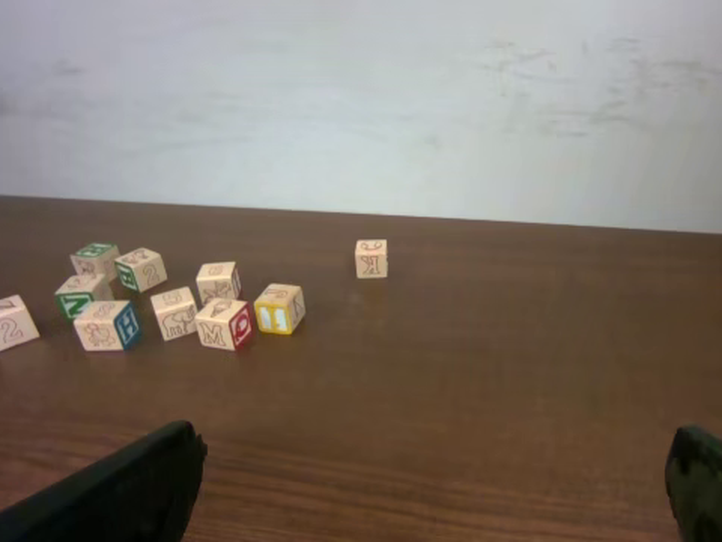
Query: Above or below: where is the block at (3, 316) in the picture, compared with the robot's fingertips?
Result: above
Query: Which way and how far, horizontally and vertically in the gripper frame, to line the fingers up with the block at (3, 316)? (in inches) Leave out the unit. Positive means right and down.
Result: -13.5, 4.9
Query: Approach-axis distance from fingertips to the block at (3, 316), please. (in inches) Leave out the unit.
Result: 10.3
